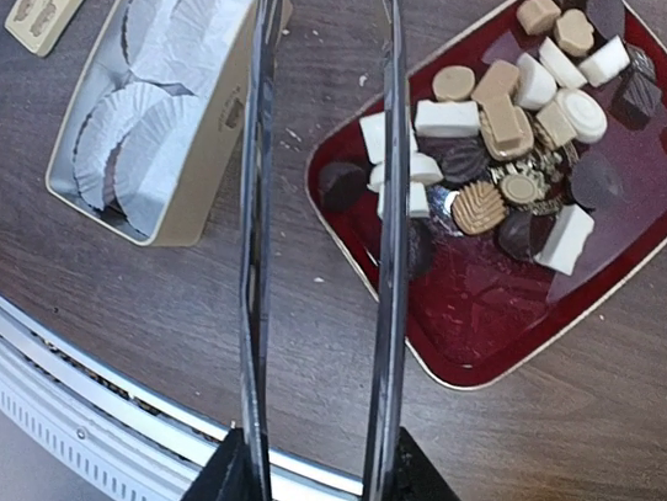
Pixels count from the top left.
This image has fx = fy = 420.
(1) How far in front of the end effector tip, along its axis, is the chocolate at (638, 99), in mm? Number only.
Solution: 136
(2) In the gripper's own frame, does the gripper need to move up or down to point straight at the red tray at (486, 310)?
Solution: down
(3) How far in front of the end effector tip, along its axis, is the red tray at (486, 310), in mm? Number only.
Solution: 120
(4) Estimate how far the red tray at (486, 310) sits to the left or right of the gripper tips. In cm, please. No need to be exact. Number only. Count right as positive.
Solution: 10
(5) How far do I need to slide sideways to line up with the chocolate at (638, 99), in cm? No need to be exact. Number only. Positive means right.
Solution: 19
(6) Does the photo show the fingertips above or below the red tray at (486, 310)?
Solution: below
